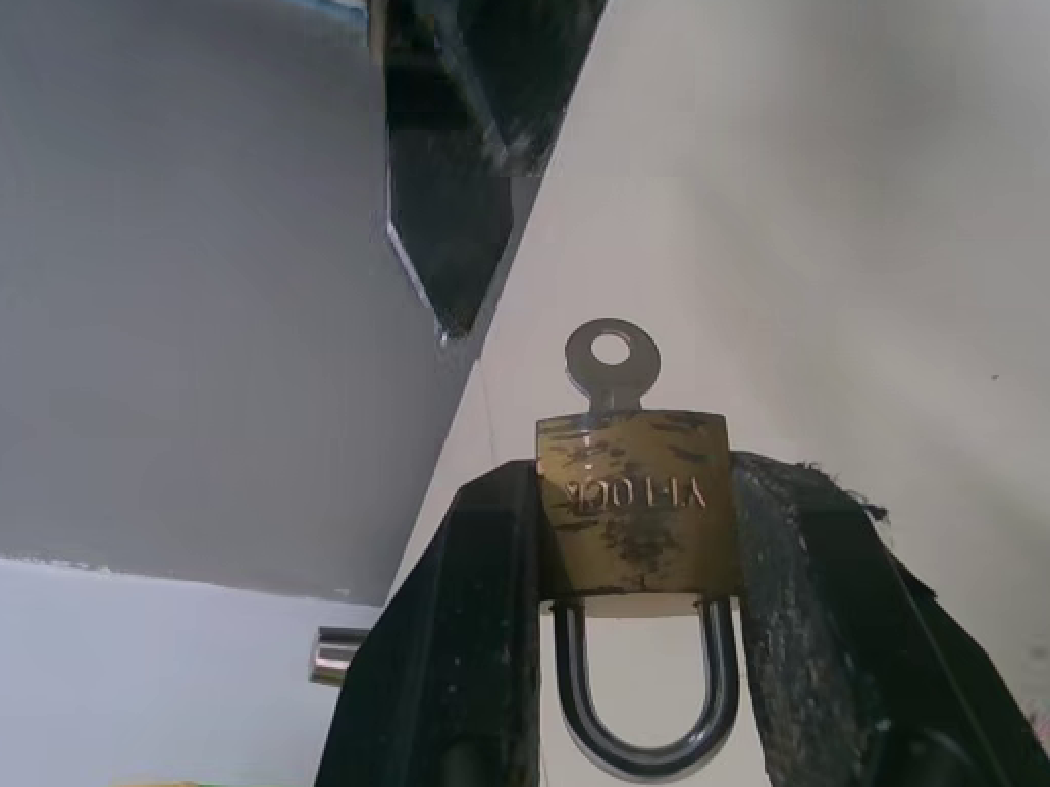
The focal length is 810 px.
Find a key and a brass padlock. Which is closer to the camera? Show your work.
Key: at (612, 368), depth ≈ 11.2 cm
Brass padlock: at (633, 512), depth ≈ 9.0 cm
Depths: 9.0 < 11.2
Closer: brass padlock
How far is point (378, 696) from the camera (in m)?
0.064
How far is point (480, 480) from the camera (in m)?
0.092
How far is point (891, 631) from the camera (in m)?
0.064
